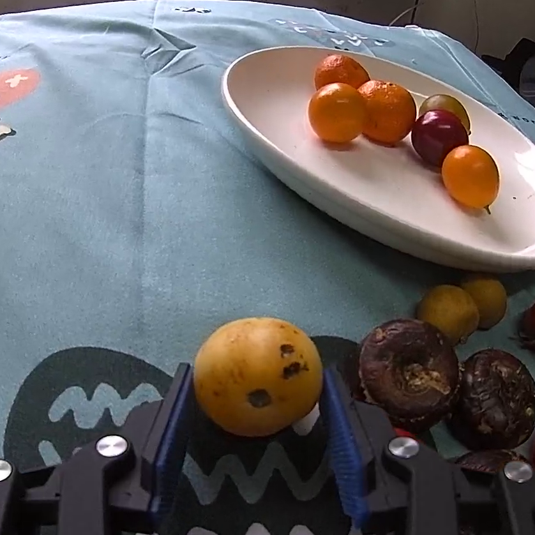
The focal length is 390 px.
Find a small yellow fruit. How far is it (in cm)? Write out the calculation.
Position in the image: (257, 376)
Endpoints: (193, 377), (322, 377)
Apparent size = 322 - 193 = 129 px
Physical size ≈ 3.7 cm
Depth = focal length × physical size / apparent size = 390 × 3.7 / 129 = 11.2 cm
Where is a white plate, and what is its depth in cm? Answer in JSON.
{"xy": [375, 189], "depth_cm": 21.1}
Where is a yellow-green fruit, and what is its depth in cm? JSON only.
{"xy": [445, 307], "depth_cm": 14.5}
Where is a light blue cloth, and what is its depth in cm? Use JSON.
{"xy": [115, 197], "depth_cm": 17.8}
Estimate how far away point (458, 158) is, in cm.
20.8
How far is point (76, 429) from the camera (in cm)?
10.8
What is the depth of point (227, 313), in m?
0.147
